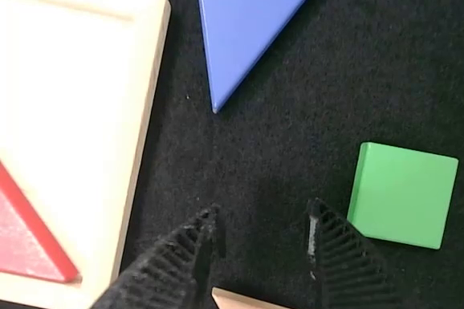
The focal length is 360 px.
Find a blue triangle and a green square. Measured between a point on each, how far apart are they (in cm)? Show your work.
Blue triangle: at (245, 13), depth: about 13.4 cm
Green square: at (402, 185), depth: about 13.8 cm
Offset in the image plane: about 8.7 cm
Depth offset = 13.8 - 13.4 = 0.4 cm
Straight-line distance = sqrt(offset in the image plane^2 + depth offset^2) = sqrt(8.7^2 + 0.4^2) = 8.7 cm
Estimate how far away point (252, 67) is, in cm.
14.3
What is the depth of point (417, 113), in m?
0.14
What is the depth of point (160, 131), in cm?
14.4
